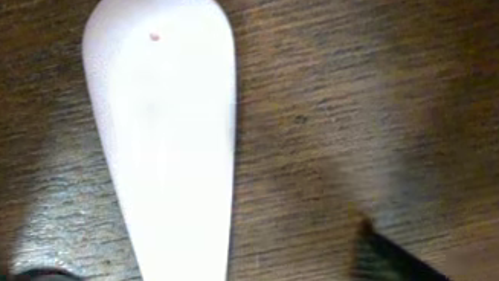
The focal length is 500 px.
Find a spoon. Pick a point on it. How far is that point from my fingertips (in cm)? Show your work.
Where the fingertips would meet: pixel (173, 262), depth ≈ 9.5 cm
Spoon: pixel (157, 41), depth ≈ 7.4 cm
Forward = object depth - fingertip depth = 7.4 - 9.5 = -2.1 cm
Right of the fingertips ≈ -0.2 cm
Down from the fingertips ≈ -4.0 cm
Total distance = sqrt(forward^2 + right^2 + down^2) = sqrt((-2.1)^2 + (-0.2)^2 + (-4.0)^2) = 4.5 cm
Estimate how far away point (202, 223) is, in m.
0.092
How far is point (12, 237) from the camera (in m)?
0.095
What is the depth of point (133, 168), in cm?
8.6
